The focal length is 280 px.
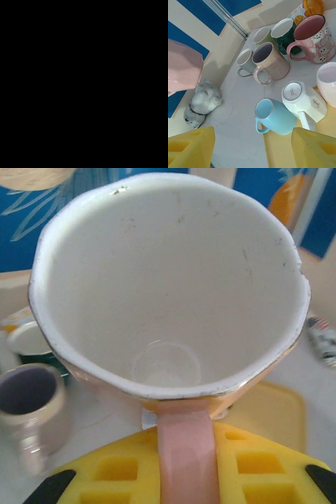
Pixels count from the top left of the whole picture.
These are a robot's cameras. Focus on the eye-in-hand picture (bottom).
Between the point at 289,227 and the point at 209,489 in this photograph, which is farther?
the point at 289,227

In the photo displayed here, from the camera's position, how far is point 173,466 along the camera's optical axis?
67mm

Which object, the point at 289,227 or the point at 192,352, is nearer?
the point at 192,352

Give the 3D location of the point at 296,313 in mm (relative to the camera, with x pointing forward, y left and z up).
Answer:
(82, -40, 7)

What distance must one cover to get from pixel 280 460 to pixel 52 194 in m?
0.57

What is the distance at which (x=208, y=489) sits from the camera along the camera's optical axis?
0.06 meters

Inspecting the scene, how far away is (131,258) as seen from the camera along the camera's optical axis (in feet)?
0.41

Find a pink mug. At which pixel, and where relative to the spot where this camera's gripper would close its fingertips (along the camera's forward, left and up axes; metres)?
(172, 273), offset (0.044, 0.005, 0.066)

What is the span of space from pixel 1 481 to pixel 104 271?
408 mm

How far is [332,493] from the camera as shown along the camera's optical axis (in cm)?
5.2

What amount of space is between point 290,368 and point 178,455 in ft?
2.01

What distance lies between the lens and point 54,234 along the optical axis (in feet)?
0.28

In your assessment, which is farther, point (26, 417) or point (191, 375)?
point (26, 417)

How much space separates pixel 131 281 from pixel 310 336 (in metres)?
0.67

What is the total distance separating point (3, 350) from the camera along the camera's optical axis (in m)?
0.56

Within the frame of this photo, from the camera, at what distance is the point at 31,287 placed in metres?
0.08

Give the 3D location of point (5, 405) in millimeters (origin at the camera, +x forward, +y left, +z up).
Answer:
(357, 204, -88)

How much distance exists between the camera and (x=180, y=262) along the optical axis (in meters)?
0.13
